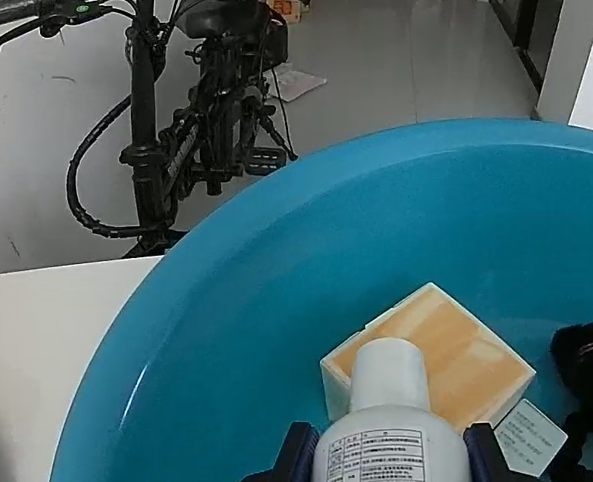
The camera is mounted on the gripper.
* **camera range to the surface at (579, 53):** 112.5 cm
* **range to the surface at (537, 352):** 20.4 cm
* **point-to-point distance the round blue plastic basin at (256, 289)–the surface at (579, 53):** 140.1 cm
